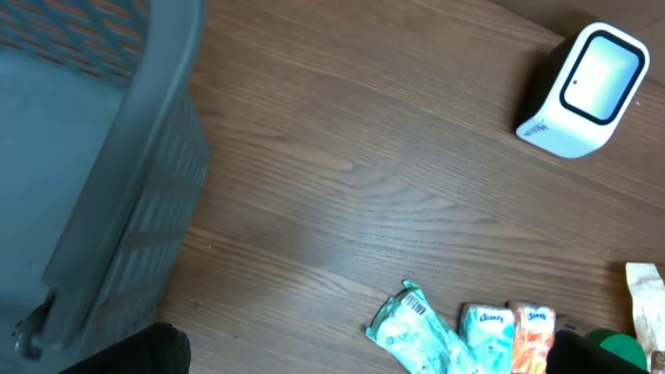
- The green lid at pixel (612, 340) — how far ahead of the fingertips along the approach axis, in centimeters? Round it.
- approx. 22 centimeters
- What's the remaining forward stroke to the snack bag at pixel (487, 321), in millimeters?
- approx. 254 millimeters
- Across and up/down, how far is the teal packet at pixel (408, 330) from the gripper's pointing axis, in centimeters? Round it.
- right: 5 centimeters, then down: 22 centimeters
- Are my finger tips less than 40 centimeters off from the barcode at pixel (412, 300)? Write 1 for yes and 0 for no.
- 1
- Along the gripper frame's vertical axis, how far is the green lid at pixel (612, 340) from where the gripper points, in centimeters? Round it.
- down: 21 centimeters
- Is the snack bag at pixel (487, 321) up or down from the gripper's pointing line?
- down
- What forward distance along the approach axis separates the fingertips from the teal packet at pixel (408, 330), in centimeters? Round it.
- approx. 24 centimeters
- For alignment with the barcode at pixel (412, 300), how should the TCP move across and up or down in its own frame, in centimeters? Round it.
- right: 5 centimeters, then down: 19 centimeters
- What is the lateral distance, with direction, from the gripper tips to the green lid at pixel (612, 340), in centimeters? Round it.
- right: 25 centimeters
